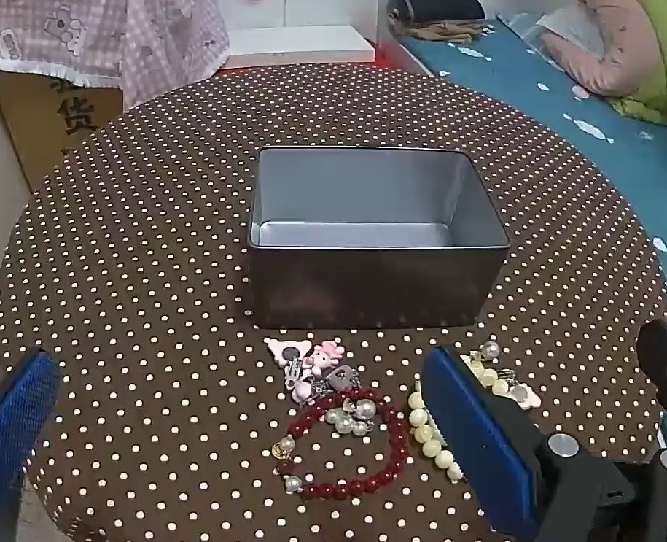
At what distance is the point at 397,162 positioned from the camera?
0.297 meters

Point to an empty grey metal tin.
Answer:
[377, 238]

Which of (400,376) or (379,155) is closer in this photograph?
(400,376)

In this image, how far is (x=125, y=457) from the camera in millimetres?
203

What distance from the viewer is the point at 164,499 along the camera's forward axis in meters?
0.192

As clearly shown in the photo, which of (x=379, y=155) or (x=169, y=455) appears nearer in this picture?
(x=169, y=455)

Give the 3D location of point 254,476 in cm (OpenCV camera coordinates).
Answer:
(-3.6, 10.4, 20.8)

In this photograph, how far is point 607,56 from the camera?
118.4 cm

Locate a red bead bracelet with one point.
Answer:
[362, 453]

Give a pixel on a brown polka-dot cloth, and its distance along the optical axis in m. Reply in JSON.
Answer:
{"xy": [168, 246], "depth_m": 0.310}

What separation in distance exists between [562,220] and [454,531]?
27.5 centimetres

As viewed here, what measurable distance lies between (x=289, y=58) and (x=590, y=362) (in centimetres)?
141.4

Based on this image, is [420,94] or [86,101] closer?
[420,94]

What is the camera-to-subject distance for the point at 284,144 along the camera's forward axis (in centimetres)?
41.1

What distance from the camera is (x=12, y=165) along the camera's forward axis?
0.982 m

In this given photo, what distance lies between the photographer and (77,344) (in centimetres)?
24.5

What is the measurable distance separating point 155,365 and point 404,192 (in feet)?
0.662

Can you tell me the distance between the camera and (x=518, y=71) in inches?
52.29

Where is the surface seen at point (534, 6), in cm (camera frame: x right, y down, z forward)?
(97.1, -112.6, 163.3)

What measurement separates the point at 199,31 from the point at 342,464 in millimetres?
1410
